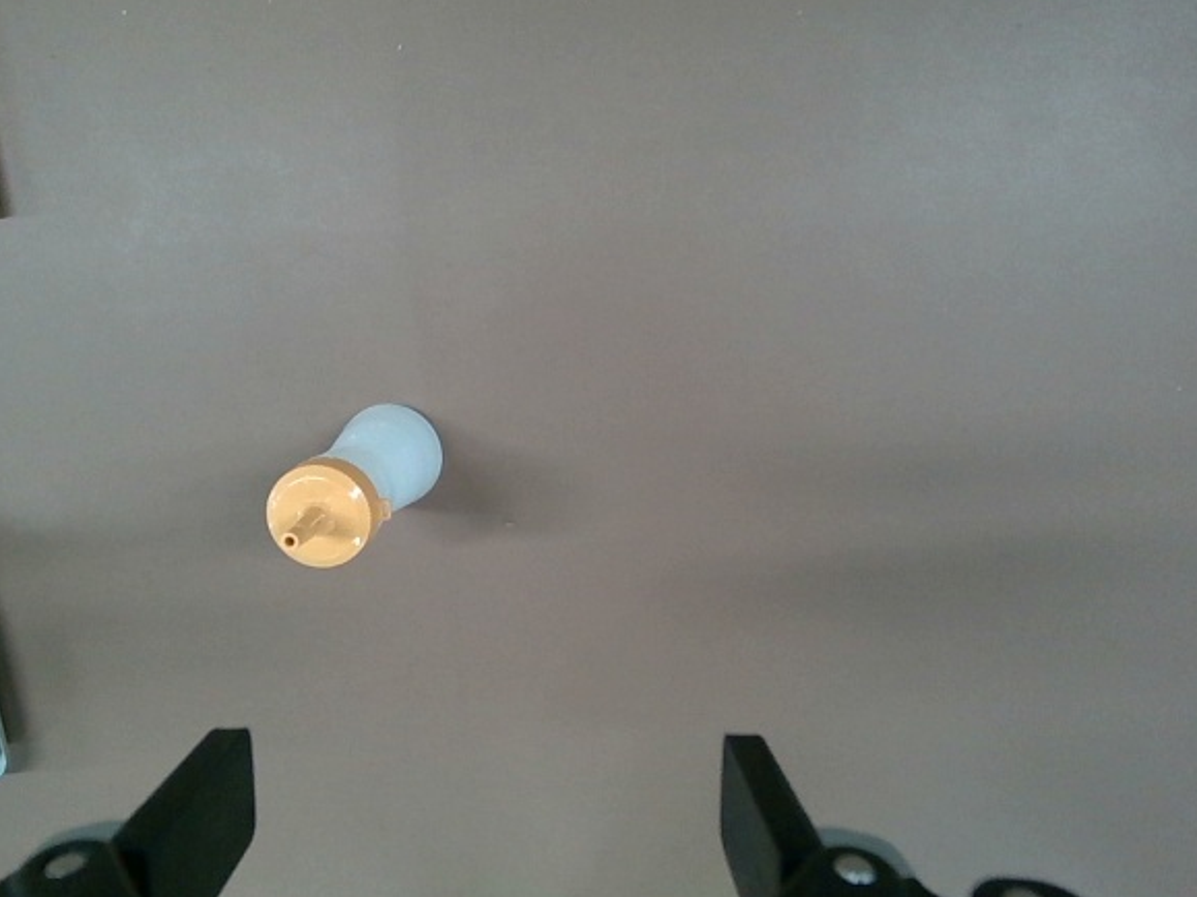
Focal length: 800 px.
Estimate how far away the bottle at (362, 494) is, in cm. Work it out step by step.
Actual span ≈ 4.6 cm
Edge pixels: (325, 452), (386, 520)
Span in pixels = sqrt((386 - 325)^2 + (520 - 452)^2) = 91 px
Depth = focal length * actual span / span in pixels = 800 * 4.6 / 91 = 40.4 cm
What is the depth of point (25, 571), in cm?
57.8
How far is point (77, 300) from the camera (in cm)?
53.5
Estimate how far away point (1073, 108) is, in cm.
48.4
